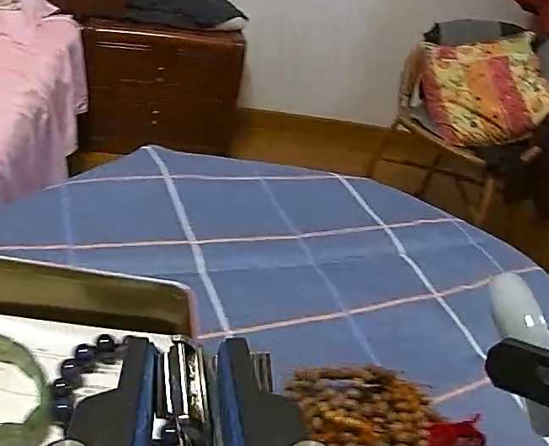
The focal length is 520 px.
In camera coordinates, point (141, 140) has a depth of 1702 mm.
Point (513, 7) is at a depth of 2129 mm.
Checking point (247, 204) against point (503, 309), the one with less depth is point (503, 309).
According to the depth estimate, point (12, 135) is 844 mm from the camera.
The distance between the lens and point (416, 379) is 326 mm.
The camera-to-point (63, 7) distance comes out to 1517 mm.
